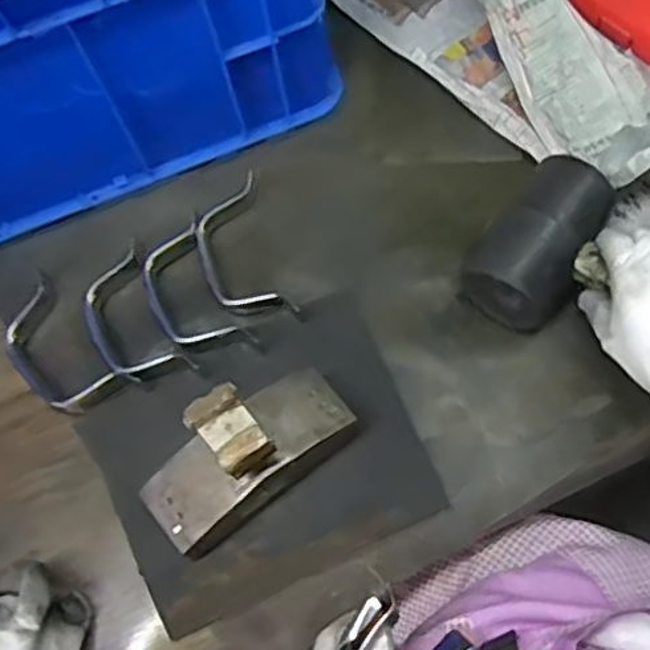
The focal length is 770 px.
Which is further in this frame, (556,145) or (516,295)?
(556,145)

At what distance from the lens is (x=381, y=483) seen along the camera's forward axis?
535 mm

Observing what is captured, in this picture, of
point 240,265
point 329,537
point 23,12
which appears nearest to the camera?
point 23,12

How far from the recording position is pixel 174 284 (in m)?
0.60

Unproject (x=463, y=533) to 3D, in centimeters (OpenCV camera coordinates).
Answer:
(9.6, 14.6, 52.2)

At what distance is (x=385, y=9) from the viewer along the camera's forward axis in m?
0.69

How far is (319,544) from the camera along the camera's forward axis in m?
0.52

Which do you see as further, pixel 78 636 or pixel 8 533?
pixel 8 533

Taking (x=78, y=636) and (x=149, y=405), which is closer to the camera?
(x=78, y=636)

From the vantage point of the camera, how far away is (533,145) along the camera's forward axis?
620 millimetres

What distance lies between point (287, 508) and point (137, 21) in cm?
36.9

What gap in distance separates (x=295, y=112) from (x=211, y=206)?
0.335 feet

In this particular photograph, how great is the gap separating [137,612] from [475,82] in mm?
484

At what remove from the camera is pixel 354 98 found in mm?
657

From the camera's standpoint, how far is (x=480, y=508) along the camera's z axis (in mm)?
526

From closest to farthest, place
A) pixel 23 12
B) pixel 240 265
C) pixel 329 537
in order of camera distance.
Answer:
1. pixel 23 12
2. pixel 329 537
3. pixel 240 265

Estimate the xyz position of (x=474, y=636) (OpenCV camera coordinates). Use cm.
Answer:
(9.3, 19.5, 46.5)

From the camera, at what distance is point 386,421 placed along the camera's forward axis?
55.1cm

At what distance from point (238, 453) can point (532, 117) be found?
0.37 m

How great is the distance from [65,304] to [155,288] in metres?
0.07

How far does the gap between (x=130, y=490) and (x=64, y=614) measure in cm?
8.8

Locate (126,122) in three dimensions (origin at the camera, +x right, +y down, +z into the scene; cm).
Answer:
(-14.5, -14.9, 61.6)

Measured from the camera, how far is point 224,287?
60.1 centimetres
